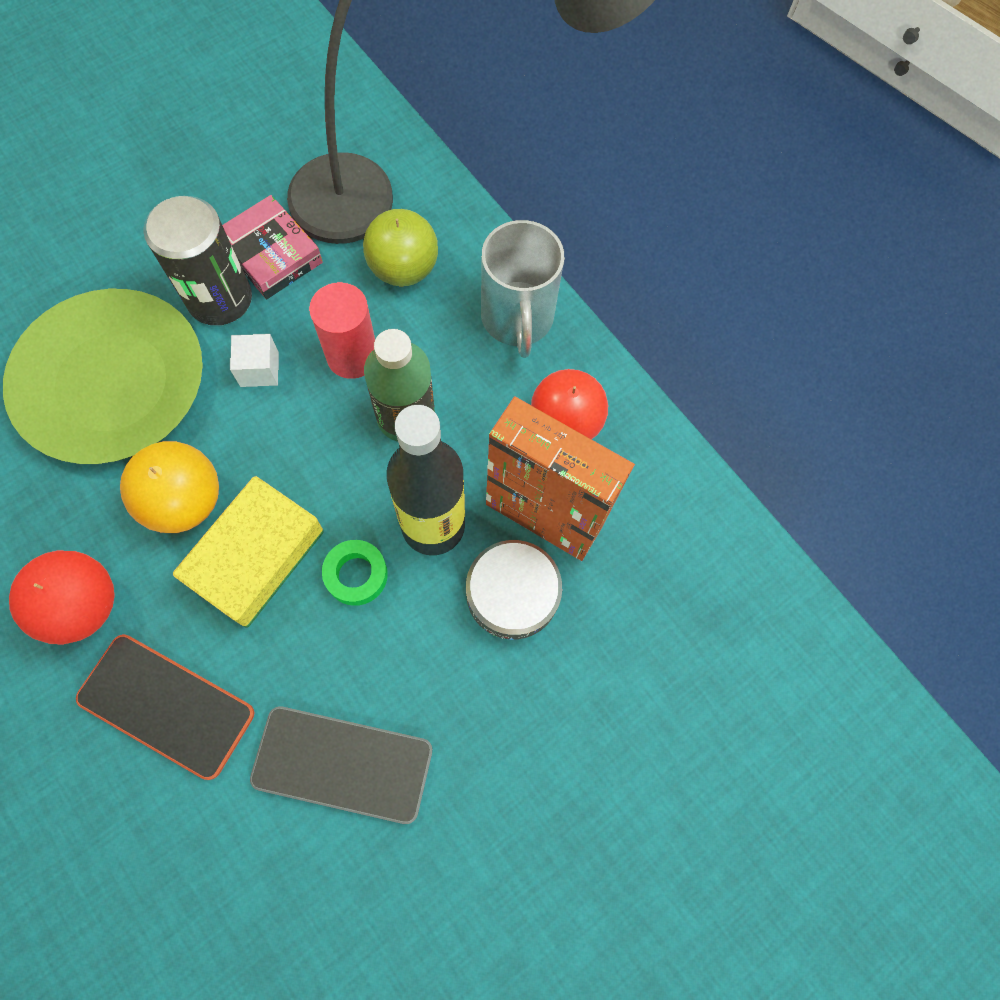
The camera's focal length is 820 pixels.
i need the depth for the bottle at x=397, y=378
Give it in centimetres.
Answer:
69.3 cm.
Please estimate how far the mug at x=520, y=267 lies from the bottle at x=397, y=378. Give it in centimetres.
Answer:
The distance is about 21.8 cm.
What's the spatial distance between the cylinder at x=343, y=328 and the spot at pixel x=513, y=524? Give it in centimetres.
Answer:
My estimate is 23.6 cm.
